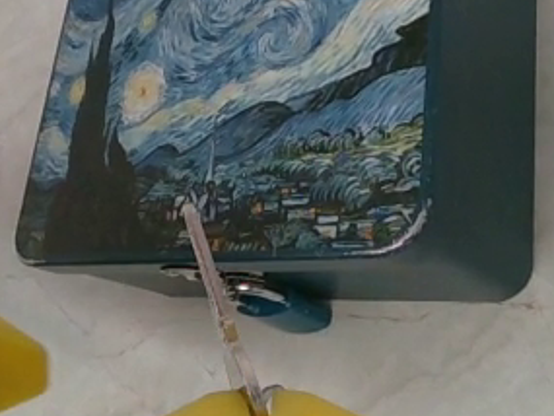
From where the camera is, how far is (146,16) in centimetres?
27.7

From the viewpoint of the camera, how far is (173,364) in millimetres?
324

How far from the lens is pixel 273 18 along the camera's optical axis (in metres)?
0.23

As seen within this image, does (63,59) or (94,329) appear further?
(94,329)

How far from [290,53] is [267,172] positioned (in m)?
0.04

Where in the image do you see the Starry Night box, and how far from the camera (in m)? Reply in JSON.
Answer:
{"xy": [277, 49], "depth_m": 0.231}

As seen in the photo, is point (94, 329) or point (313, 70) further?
point (94, 329)

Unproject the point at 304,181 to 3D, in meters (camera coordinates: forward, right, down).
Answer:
(0.210, 0.007, -0.007)

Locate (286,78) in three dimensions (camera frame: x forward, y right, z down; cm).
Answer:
(22.4, 0.3, -3.8)

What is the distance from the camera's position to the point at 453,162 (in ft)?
0.64

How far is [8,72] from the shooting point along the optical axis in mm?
486

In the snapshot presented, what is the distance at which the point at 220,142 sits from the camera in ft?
0.77

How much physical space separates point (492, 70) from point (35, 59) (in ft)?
1.08

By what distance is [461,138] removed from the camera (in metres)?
0.20

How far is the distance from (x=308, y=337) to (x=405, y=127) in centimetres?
11.7

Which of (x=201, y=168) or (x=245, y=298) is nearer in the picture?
(x=201, y=168)

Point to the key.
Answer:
(214, 286)

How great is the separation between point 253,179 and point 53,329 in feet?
0.66

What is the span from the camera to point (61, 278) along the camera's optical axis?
38.8 cm
